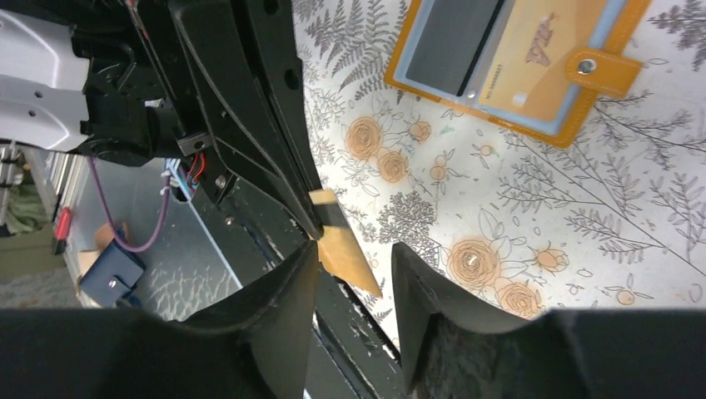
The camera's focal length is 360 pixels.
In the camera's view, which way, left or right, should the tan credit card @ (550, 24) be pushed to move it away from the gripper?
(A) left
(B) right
B
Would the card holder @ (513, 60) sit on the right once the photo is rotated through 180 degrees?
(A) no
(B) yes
A
